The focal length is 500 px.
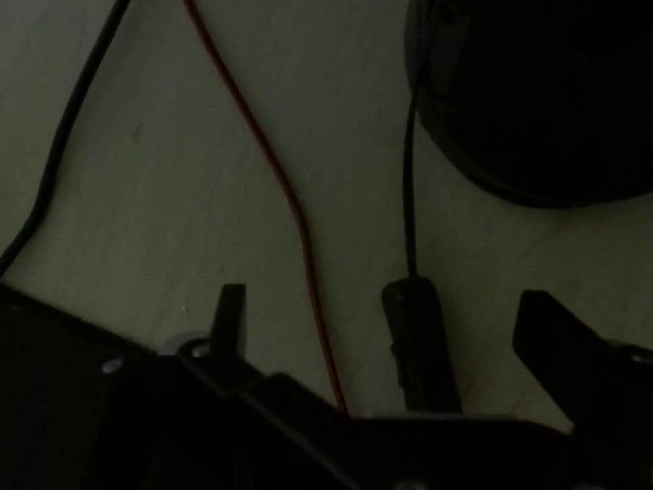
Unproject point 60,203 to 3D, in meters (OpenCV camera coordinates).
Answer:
(-0.101, -0.016, 0.184)

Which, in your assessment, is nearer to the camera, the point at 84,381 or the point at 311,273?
the point at 84,381

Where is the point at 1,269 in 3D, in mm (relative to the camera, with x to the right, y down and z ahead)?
(-124, 9, 182)

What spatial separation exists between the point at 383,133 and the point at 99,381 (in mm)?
131

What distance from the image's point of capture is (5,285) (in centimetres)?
18.6

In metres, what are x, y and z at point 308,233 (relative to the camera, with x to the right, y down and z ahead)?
(-0.007, -0.005, 0.190)

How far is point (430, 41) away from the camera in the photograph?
6.60 inches

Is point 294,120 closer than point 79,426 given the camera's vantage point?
No

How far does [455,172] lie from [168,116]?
0.109 meters

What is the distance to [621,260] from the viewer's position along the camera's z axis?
20.0 centimetres

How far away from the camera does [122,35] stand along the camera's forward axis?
17.8cm

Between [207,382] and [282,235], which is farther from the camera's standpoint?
[282,235]

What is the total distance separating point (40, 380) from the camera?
191mm

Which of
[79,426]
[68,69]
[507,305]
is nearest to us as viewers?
[79,426]

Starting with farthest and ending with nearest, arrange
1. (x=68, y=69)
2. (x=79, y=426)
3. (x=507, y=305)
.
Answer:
(x=507, y=305) > (x=68, y=69) > (x=79, y=426)

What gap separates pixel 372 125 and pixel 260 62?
4.7cm

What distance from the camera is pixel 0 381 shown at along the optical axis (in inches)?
7.48

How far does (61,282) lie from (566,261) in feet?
0.641

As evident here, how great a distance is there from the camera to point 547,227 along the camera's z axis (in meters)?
0.196

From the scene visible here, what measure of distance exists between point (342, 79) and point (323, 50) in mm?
13

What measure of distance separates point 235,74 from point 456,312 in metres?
0.123

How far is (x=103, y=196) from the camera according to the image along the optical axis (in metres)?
0.184

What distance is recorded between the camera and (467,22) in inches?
6.56
